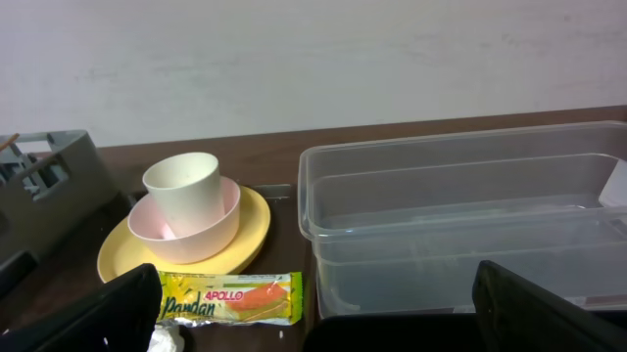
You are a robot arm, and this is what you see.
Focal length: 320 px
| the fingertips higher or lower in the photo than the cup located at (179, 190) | lower |
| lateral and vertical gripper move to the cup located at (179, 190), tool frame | left by 123 mm / down by 65 mm |
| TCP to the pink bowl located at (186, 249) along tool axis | 182 mm |
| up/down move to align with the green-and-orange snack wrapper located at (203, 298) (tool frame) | down by 137 mm |
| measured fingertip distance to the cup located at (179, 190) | 235 mm |
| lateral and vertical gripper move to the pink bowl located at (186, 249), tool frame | left by 124 mm / down by 127 mm |
